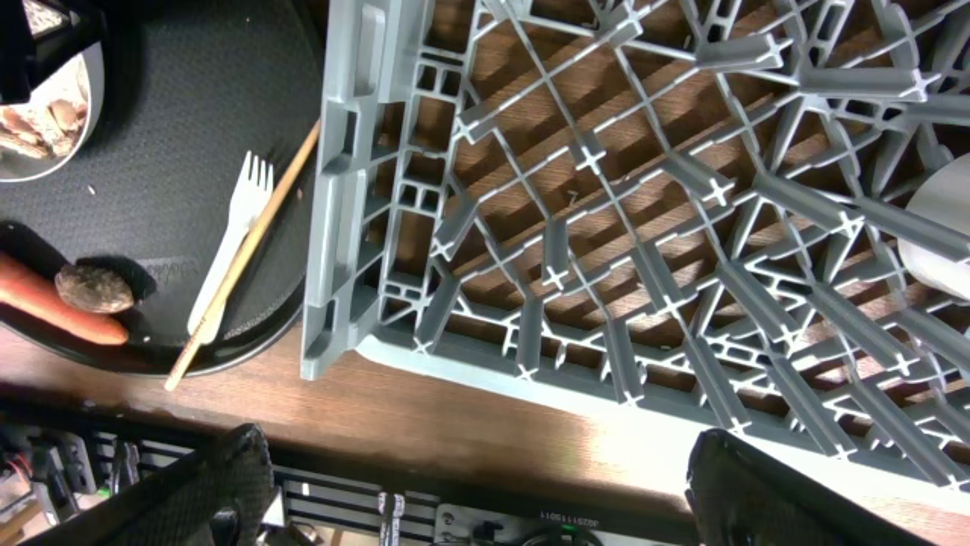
Using clock directions with 12 straight ahead, is the shallow black tray at [214, 61] nearer 9 o'clock or 3 o'clock for someone behind the camera facing the same way?
9 o'clock
After a left-right mirror of this image, would the carrot at [28, 293] sit in the left or right half?
right
Should a hand pushing the carrot at [28, 293] toward the gripper rest on its left side, camera's view?
yes
